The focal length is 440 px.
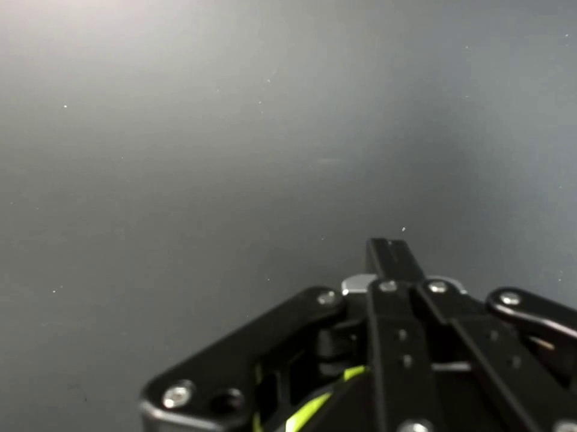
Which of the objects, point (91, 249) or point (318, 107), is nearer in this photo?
point (318, 107)

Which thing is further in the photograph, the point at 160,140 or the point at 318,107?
the point at 160,140

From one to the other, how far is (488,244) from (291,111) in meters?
0.15

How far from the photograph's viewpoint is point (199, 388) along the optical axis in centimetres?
8.8

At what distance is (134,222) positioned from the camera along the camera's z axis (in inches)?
12.17

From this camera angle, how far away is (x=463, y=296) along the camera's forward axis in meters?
0.12

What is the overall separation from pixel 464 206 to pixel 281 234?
11.6 cm

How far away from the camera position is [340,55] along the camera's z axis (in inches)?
10.51

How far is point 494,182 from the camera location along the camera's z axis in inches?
10.22

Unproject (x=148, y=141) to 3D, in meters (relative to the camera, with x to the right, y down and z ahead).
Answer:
(-0.093, -0.050, 0.299)

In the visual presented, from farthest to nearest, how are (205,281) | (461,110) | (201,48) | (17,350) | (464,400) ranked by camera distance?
(17,350), (205,281), (201,48), (461,110), (464,400)

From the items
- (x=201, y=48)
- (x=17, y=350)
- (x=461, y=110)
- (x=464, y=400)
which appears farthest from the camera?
(x=17, y=350)

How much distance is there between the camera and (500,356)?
8.8 cm

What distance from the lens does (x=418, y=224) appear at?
0.27m

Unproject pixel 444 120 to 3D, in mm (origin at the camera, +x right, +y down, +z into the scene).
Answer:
(93, -57, 260)

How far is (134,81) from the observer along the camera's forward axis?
29.5 centimetres

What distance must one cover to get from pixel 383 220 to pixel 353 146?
50 millimetres

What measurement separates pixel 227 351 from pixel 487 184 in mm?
215

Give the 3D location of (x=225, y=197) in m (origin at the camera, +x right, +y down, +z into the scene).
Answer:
(-0.042, -0.013, 0.294)

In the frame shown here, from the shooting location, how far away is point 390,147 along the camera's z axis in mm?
269

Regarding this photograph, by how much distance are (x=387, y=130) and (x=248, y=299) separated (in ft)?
0.47

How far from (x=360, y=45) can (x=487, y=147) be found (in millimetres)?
97

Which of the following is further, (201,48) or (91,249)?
(91,249)
